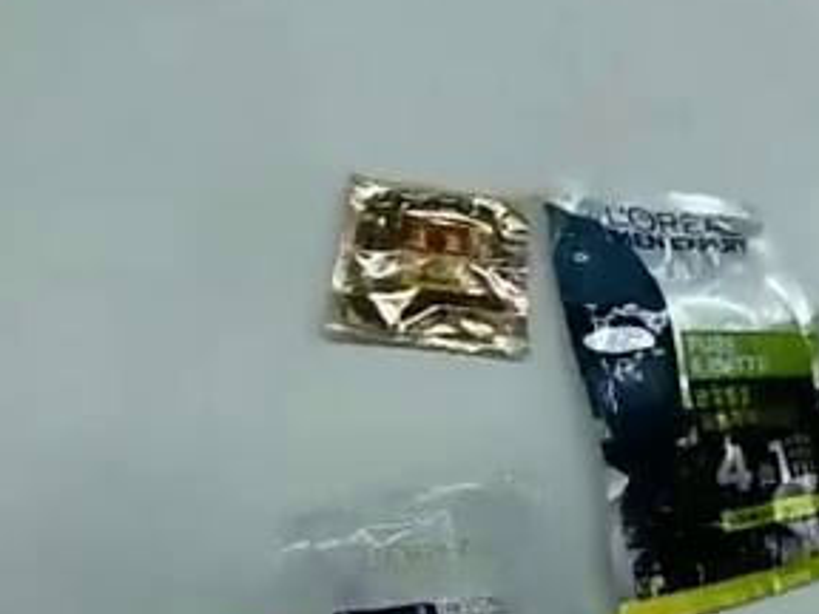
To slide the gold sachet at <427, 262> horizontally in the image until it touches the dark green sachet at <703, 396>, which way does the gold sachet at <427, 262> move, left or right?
right
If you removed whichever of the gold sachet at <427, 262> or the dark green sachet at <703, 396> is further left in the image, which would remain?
the dark green sachet
